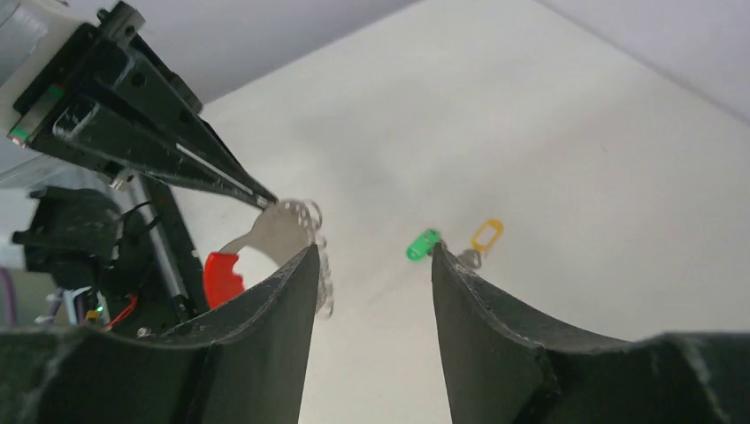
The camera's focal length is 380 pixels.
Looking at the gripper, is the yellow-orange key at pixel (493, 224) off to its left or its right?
Right.
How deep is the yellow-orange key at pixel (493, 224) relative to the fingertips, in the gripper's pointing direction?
Roughly 200mm.
